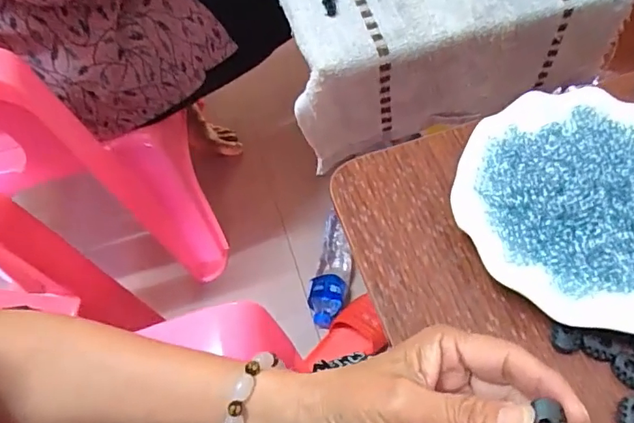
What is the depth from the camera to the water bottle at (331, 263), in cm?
89.5
